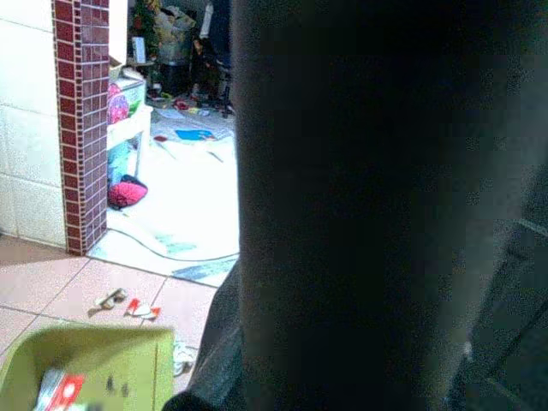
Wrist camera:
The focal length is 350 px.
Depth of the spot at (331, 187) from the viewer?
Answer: 66 mm
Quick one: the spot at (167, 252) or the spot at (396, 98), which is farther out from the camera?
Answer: the spot at (167, 252)
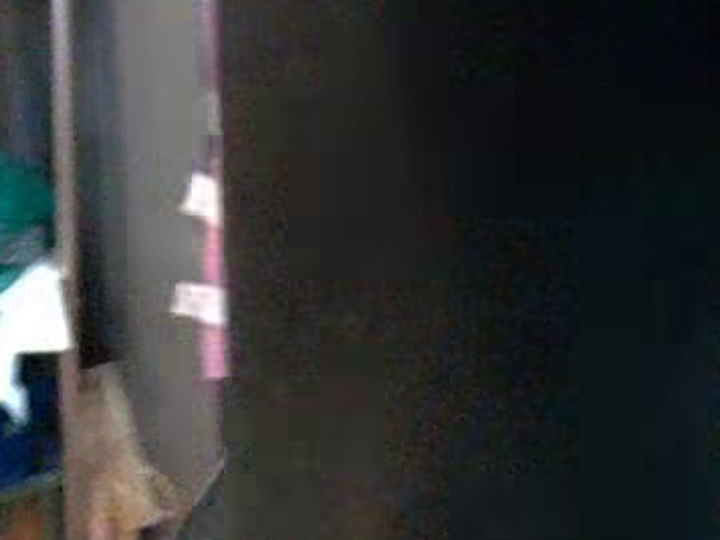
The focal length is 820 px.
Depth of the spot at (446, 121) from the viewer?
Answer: 63 mm
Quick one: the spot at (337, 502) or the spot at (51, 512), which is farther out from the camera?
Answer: the spot at (51, 512)
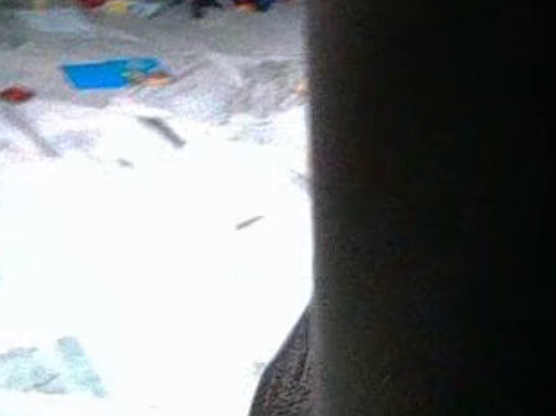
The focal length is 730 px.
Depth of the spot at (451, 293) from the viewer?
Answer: 64 mm
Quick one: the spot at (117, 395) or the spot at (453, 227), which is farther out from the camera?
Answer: the spot at (117, 395)
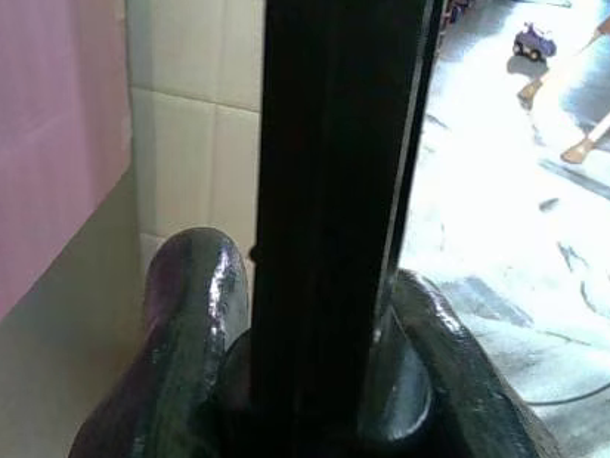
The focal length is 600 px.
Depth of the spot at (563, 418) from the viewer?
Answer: 1072 mm
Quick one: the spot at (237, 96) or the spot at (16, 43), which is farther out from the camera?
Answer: the spot at (237, 96)
